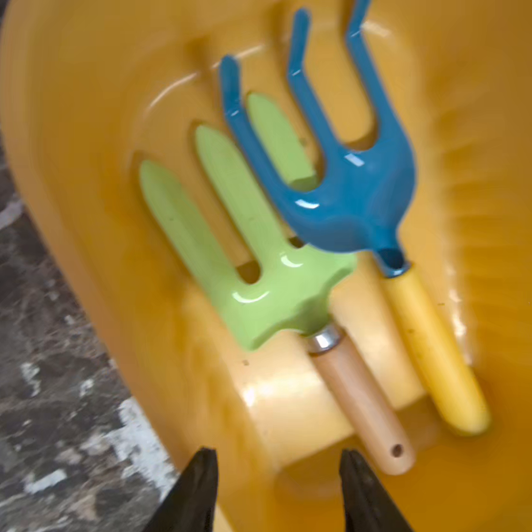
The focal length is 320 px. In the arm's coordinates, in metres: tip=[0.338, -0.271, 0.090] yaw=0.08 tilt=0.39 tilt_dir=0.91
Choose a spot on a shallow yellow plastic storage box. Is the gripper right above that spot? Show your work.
Shallow yellow plastic storage box: at (229, 403)
Spot straight below the gripper: (241, 368)
Error right in the image: about -0.008 m
Error up in the image: about -0.012 m
Image right, in the arm's axes = (cos(yaw), sin(yaw)) = (cos(0.08), sin(0.08)) = (0.997, 0.080)
Image up, in the arm's axes = (-sin(yaw), cos(yaw)) = (-0.080, 0.997)
Move = error right * image right + error up * image up = -0.008 * (0.997, 0.080) + (-0.012) * (-0.080, 0.997) = (-0.007, -0.013) m
Goal = tip + move = (0.338, -0.271) + (-0.007, -0.013) = (0.331, -0.284) m
Distance to move = sqrt((-0.007)^2 + (-0.013)^2) = 0.015 m
Lined up (within 0.02 m)? 0.015 < 0.02, so yes
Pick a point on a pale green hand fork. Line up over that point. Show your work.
Pale green hand fork: at (286, 301)
Spot straight below the gripper: (241, 368)
Error right in the image: about 0.021 m
Error up in the image: about 0.032 m
Image right, in the arm's axes = (cos(yaw), sin(yaw)) = (cos(0.08), sin(0.08)) = (0.997, 0.080)
Image up, in the arm's axes = (-sin(yaw), cos(yaw)) = (-0.080, 0.997)
Move = error right * image right + error up * image up = 0.021 * (0.997, 0.080) + 0.032 * (-0.080, 0.997) = (0.018, 0.034) m
Goal = tip + move = (0.338, -0.271) + (0.018, 0.034) = (0.356, -0.237) m
Distance to move = sqrt(0.018^2 + 0.034^2) = 0.038 m
Lined up to begin with (within 0.02 m)? 0.038 >= 0.02, so no
